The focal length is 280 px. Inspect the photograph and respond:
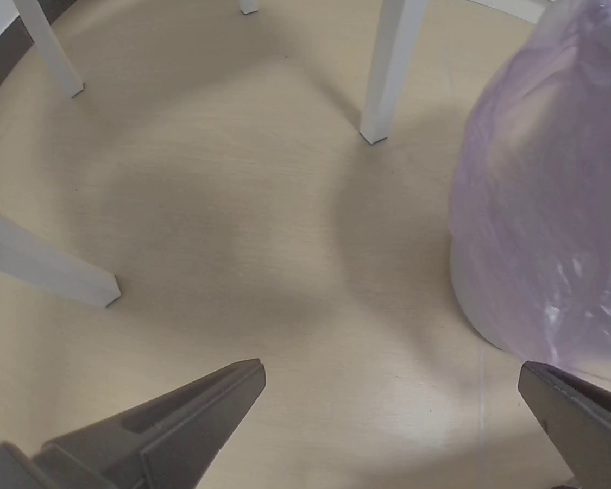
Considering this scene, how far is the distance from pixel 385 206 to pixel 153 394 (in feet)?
0.953

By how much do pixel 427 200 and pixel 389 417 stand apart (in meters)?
0.220

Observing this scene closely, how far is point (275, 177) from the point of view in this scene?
30.3 cm

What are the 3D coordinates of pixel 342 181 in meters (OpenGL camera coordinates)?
(0.038, 0.068, -0.296)

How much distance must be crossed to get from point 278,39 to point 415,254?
0.393 metres

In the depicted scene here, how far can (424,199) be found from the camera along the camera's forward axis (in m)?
0.283

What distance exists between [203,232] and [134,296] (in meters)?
0.095

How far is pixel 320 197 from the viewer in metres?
0.291

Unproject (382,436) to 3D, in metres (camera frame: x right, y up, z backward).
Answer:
(0.057, -0.168, -0.212)

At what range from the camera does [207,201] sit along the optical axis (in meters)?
0.299

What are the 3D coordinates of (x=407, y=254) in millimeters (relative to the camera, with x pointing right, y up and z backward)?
(99, -10, -265)

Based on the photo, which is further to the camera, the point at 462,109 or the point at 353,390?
the point at 462,109

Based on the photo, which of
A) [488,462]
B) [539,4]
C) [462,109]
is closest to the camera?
[488,462]

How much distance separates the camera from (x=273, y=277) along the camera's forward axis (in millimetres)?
267

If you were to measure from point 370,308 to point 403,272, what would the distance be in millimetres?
47

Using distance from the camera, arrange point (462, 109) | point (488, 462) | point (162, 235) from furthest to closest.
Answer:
1. point (462, 109)
2. point (162, 235)
3. point (488, 462)

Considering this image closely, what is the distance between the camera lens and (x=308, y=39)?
15.43 inches

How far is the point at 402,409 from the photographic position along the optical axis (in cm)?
21.8

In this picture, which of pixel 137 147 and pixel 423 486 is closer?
pixel 423 486

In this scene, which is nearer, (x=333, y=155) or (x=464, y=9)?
(x=333, y=155)

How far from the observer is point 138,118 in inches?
13.82

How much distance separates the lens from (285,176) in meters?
0.302

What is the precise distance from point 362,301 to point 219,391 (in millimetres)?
189
